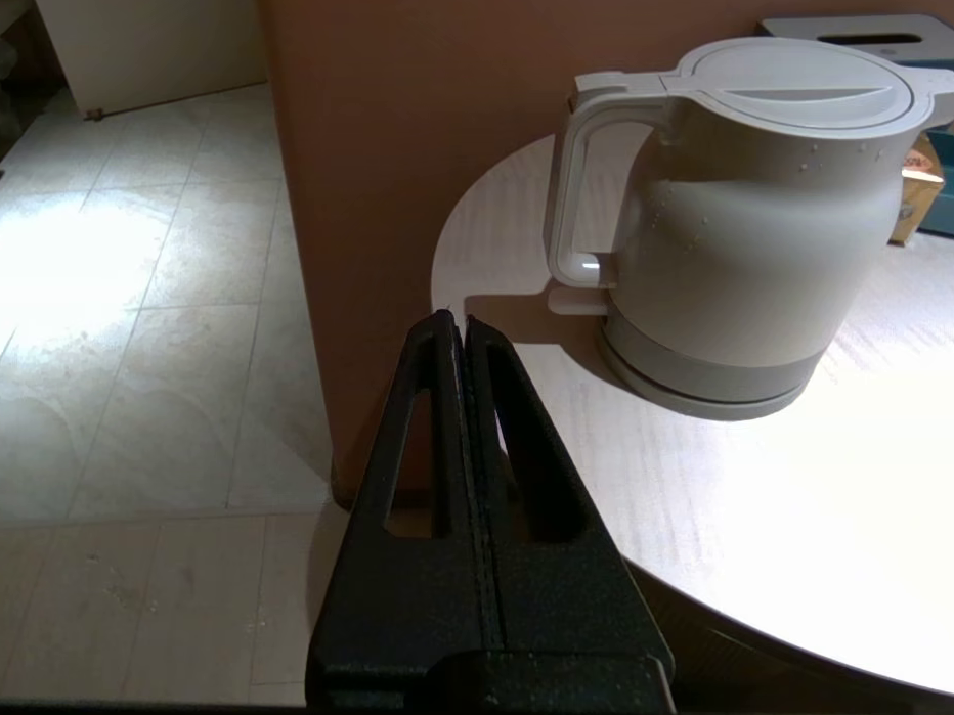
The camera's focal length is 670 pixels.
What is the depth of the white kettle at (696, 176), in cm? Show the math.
Actual size ≈ 18.2 cm
Edge pixels: (569, 105), (866, 272)
Apparent size = √((866 - 569)² + (272 - 105)²) = 341 px
Depth = focal length · actual size / apparent size = 670 · 18.2 / 341 = 35.8 cm
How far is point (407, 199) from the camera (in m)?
0.80
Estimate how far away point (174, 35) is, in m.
2.29
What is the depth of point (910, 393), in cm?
44.3
